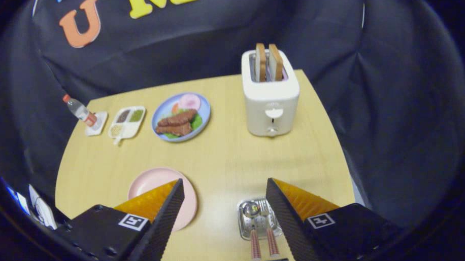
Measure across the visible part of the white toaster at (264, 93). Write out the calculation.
Physical size ~ 11.4 cm
Edge pixels: (244, 95), (299, 90)
Apparent size = sqrt((299 - 244)**2 + (95 - 90)**2) = 55 px
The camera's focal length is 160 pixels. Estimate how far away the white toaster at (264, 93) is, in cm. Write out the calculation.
Distance from the camera = focal length * physical size / apparent size = 160 * 11.4 / 55 = 33.2 cm
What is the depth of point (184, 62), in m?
0.681
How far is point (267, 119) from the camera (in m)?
0.366
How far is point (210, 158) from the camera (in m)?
0.416
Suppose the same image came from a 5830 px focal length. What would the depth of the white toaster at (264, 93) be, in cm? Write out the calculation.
Distance from the camera = focal length * physical size / apparent size = 5830 * 11.4 / 55 = 1208.4 cm
